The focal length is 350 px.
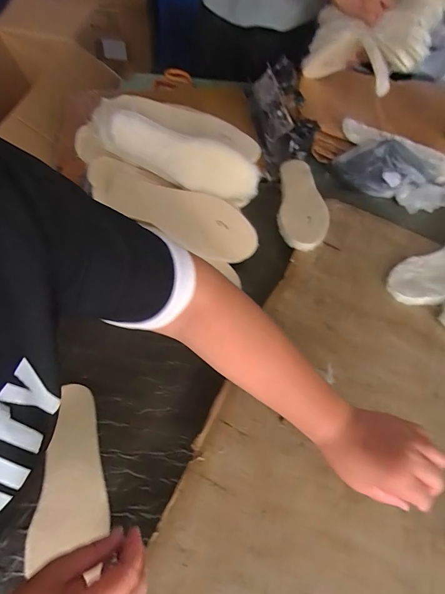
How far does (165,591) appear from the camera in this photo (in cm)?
34.3

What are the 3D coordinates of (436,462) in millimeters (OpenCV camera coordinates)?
(221, 171, 360)

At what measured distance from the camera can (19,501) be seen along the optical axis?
450 millimetres

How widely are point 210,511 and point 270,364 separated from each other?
0.184m

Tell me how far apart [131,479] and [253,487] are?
0.591 ft

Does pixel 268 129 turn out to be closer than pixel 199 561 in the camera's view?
No

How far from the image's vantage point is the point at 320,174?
3.017ft

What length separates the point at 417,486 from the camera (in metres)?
0.345

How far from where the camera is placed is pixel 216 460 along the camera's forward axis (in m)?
0.423

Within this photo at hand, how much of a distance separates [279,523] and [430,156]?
82.4cm

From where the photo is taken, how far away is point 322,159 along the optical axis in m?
0.817

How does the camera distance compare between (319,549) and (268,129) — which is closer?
(319,549)

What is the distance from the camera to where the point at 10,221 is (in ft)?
0.704

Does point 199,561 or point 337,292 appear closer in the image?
point 199,561

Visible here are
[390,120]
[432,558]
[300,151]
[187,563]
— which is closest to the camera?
[187,563]

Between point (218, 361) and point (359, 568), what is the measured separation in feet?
0.887

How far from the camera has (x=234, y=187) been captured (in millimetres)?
623

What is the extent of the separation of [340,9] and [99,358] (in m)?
0.916

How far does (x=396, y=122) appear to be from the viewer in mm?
1040

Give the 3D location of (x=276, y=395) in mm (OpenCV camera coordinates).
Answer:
(57, 104, 367)

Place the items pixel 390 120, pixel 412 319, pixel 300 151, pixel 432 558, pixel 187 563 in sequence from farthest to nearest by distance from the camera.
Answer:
pixel 390 120, pixel 300 151, pixel 412 319, pixel 432 558, pixel 187 563

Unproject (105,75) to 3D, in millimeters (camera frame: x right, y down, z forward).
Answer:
(-349, -662, 1046)

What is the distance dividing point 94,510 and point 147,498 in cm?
6.9
